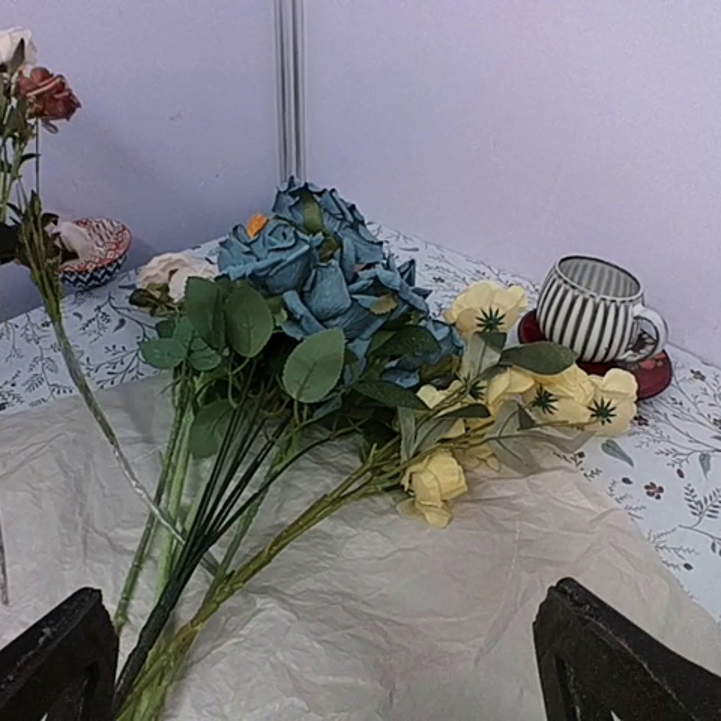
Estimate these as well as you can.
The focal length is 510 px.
Operator: Rotating the image by a half turn, which half holds the mug near (592, 311), left or right?
Robot: Left.
Operator: Should a rope on the mug near (592, 311) be pulled rightwards to centre it in the frame?
Robot: No.
